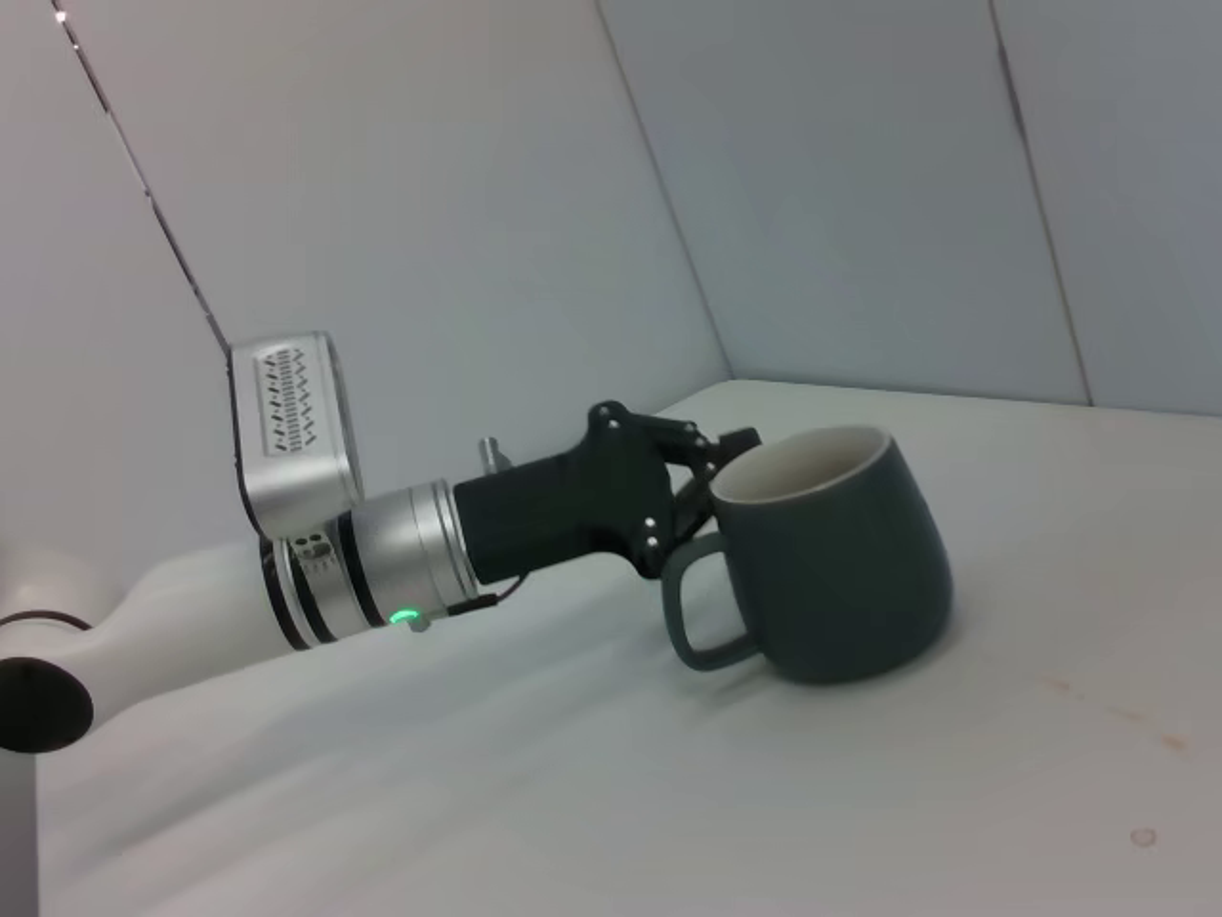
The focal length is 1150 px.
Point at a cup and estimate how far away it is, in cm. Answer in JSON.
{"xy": [829, 539], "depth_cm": 46.1}
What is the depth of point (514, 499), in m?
0.51
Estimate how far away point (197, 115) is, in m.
0.81
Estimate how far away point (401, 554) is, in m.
0.50
